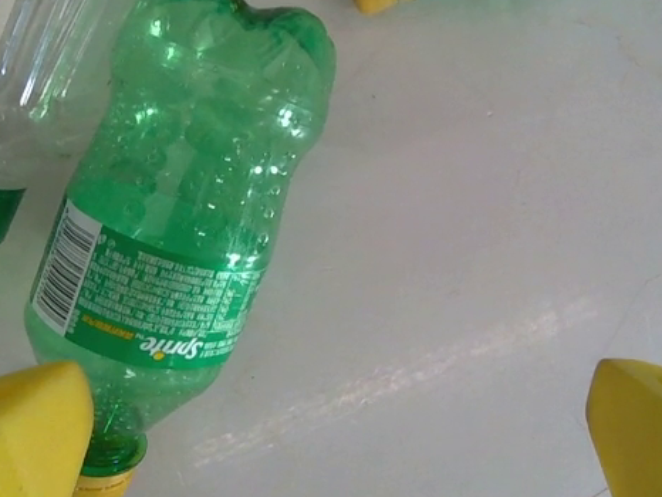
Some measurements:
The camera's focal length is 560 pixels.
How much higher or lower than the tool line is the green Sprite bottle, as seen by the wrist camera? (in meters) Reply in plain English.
I'd say 0.006 m up.
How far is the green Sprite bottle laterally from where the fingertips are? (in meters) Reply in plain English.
Approximately 0.039 m to the left.
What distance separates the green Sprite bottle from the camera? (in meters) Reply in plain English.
Depth: 0.137 m.
